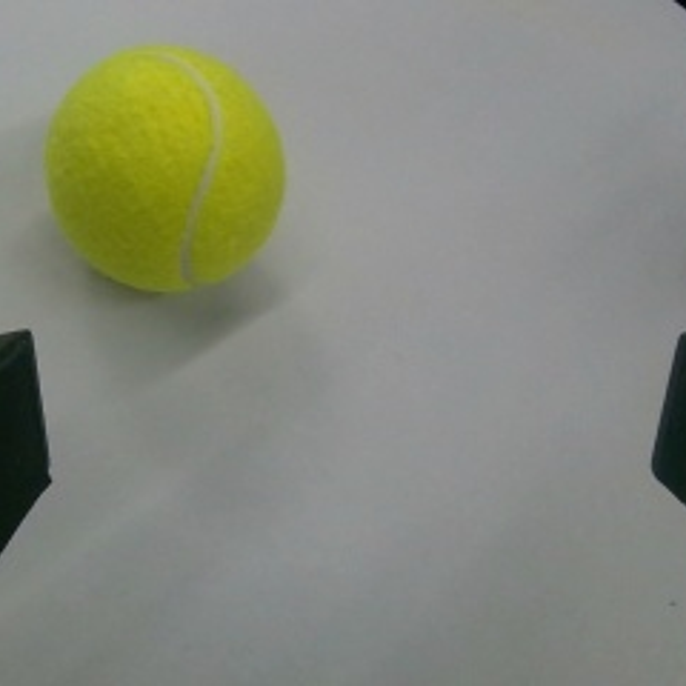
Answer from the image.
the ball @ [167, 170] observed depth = 14.8 cm
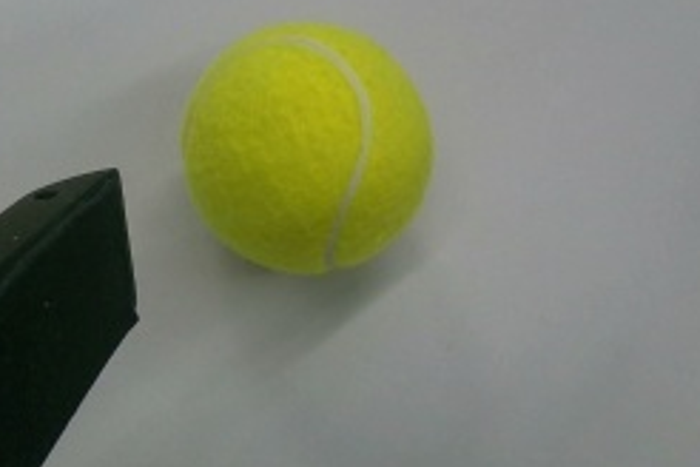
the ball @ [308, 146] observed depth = 13.8 cm
